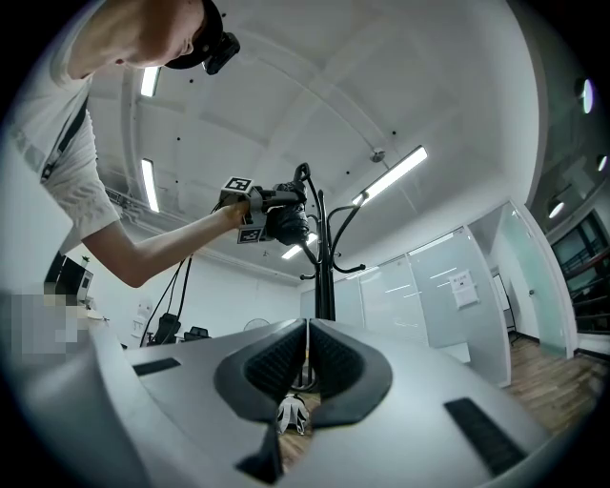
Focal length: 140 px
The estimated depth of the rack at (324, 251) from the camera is 1.5 feet.
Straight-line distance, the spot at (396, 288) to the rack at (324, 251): 8.5 feet.
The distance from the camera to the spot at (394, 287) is 7.8 feet.
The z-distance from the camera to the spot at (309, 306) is 13.5 feet.
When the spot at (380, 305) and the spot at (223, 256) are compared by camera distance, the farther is the spot at (223, 256).
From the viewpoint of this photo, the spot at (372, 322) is 8.0 feet away.
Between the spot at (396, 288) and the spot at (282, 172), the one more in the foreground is the spot at (396, 288).
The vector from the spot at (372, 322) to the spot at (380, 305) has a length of 1.2 feet.
